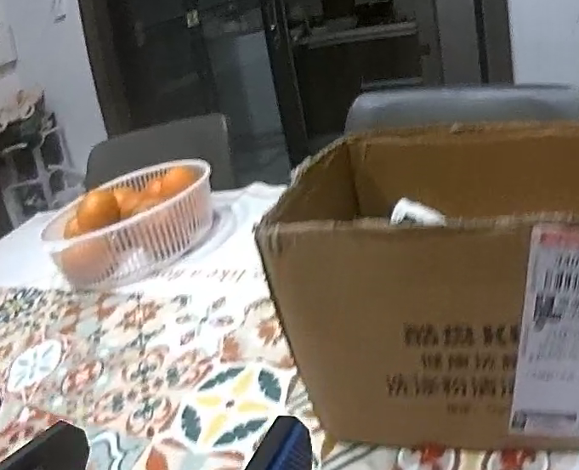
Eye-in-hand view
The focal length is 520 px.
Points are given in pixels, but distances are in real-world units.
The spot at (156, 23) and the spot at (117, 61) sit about twenty-four centimetres from each other.
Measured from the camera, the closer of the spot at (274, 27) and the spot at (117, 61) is the spot at (274, 27).
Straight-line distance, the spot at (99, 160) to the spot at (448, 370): ninety-one centimetres.
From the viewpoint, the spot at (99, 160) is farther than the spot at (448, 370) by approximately seventy-six centimetres.
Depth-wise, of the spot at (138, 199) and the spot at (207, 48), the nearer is the spot at (138, 199).
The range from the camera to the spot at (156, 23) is one hundred eighty-seven centimetres.
